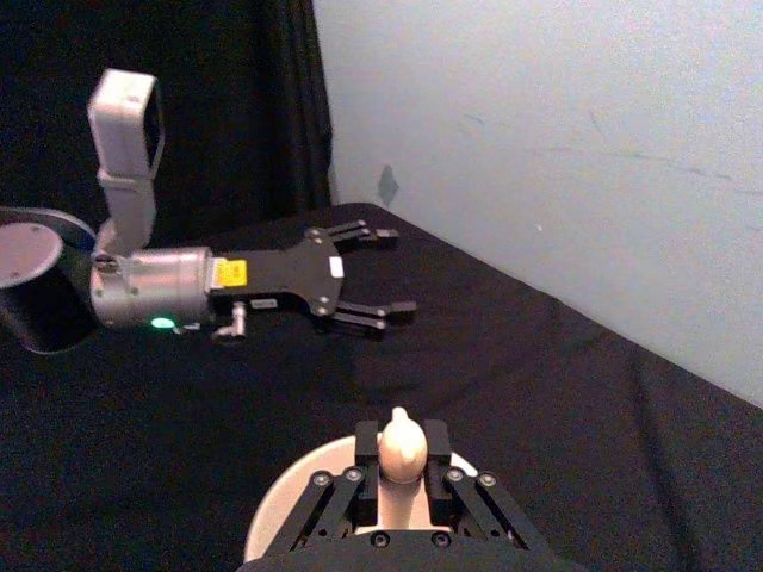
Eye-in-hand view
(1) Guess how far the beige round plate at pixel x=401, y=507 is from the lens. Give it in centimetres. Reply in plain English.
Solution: The distance from the camera to the beige round plate at pixel x=401, y=507 is 14.0cm.
